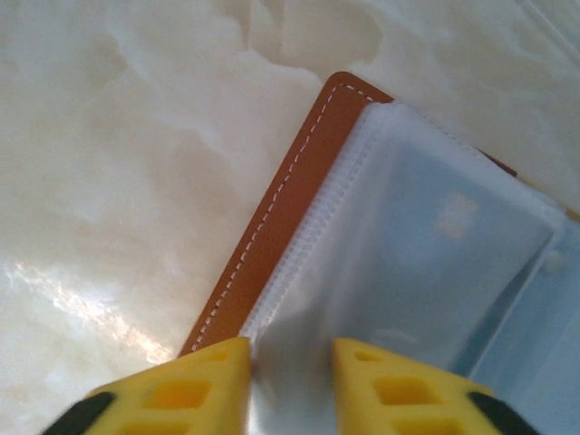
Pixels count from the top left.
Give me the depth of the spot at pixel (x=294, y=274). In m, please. 0.095 metres.
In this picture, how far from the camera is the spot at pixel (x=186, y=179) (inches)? 3.9 inches or so.
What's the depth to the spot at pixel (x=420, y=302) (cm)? It's 9.9 centimetres away.
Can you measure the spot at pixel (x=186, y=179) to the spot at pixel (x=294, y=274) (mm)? Around 40 millimetres, point to point.
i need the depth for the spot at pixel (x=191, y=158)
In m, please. Depth: 0.100 metres.
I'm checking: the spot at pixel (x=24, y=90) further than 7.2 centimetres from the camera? yes
